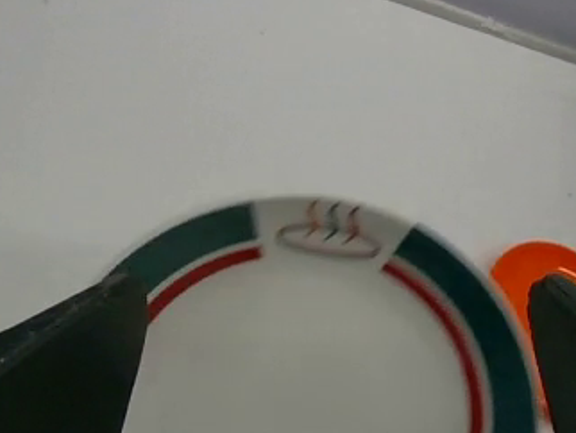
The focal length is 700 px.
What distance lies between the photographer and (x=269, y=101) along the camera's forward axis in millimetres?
549

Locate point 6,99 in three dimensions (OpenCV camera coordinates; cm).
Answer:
(-18.1, -7.6, 47.2)

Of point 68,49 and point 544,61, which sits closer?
point 68,49

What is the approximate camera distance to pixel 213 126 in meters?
0.517

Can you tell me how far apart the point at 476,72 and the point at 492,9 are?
115mm

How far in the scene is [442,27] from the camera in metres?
0.685

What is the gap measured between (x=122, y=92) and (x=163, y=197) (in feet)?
0.299

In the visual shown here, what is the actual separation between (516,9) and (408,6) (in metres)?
0.126

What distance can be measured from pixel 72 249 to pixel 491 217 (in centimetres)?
32.1

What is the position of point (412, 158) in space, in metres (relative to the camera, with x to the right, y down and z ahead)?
(0.103, -0.048, 0.568)

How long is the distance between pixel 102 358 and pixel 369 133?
0.457 metres

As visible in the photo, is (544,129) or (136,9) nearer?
(136,9)

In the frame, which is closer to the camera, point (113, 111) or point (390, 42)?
point (113, 111)

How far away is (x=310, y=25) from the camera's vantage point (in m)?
0.615

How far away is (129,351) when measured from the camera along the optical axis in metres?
0.146

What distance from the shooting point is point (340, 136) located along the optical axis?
55.4 cm

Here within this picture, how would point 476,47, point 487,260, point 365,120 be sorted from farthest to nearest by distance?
point 476,47
point 365,120
point 487,260

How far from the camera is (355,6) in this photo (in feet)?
2.150

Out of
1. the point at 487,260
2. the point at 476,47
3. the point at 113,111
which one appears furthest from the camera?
the point at 476,47

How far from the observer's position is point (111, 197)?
458 mm

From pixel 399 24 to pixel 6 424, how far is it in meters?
0.621

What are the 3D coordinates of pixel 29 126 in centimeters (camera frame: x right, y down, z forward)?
(-16.4, -5.8, 46.7)

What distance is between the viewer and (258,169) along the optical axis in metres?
0.508
